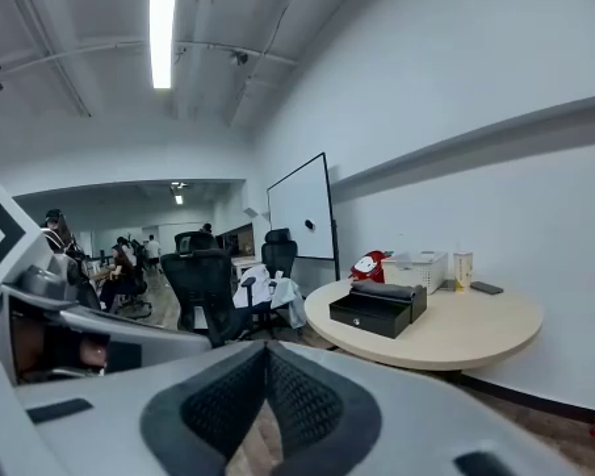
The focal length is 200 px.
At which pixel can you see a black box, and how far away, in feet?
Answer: 378,308, 2.1 ft
